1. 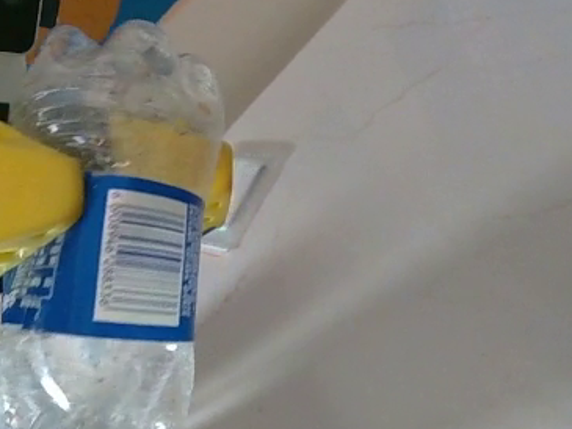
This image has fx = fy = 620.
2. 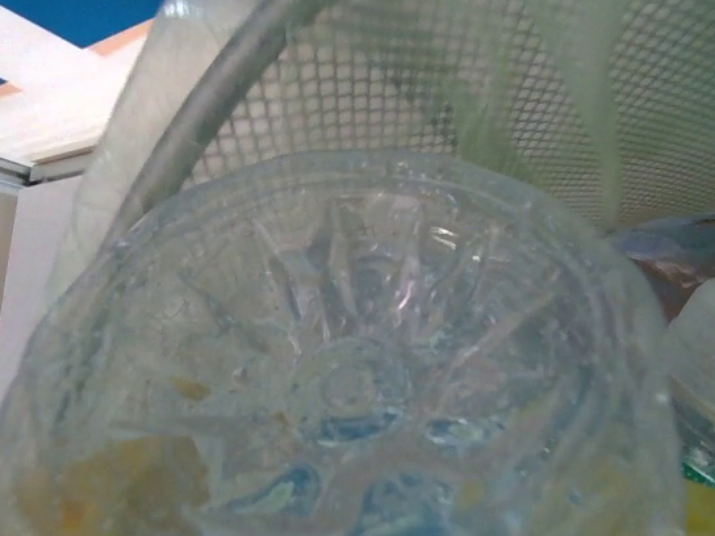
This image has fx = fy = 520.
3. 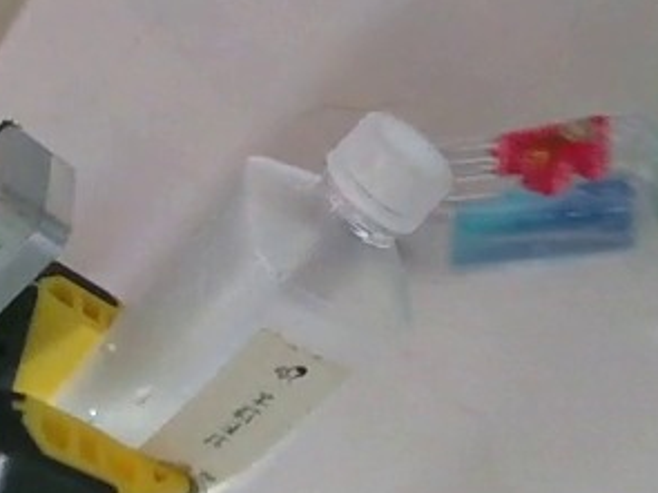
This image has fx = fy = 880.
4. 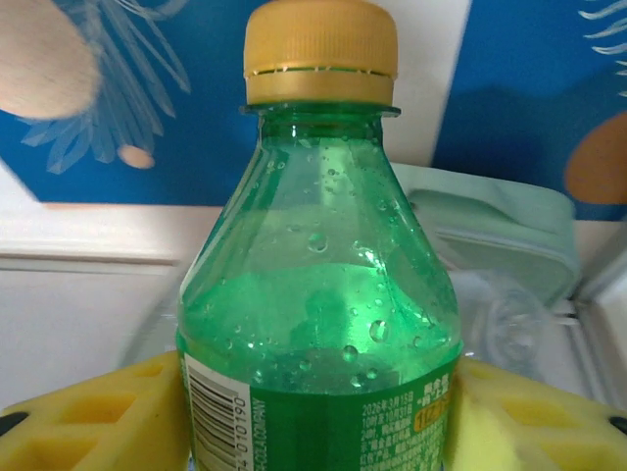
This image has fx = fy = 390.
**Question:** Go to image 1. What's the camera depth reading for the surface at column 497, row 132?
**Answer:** about 508 mm

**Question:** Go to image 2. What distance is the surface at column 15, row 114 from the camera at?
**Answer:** about 562 mm

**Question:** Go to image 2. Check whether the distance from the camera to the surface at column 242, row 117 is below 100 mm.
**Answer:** yes

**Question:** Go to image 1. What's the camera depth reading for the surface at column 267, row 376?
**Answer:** about 479 mm

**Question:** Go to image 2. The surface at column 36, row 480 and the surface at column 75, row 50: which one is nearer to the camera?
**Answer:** the surface at column 36, row 480

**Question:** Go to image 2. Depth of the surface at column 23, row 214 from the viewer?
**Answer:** about 697 mm

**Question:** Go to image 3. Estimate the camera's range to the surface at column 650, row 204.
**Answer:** about 439 mm

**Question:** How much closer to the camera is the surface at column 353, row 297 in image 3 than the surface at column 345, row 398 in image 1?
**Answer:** 195 mm

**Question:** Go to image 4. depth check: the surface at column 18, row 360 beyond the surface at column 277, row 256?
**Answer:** yes

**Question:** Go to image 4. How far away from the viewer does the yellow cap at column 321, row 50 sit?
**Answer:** about 67 mm

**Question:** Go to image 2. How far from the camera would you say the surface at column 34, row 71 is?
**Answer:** about 465 mm

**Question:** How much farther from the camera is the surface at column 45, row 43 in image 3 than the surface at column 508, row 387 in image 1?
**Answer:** 393 mm

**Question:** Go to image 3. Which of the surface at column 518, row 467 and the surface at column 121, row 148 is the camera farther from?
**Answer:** the surface at column 121, row 148

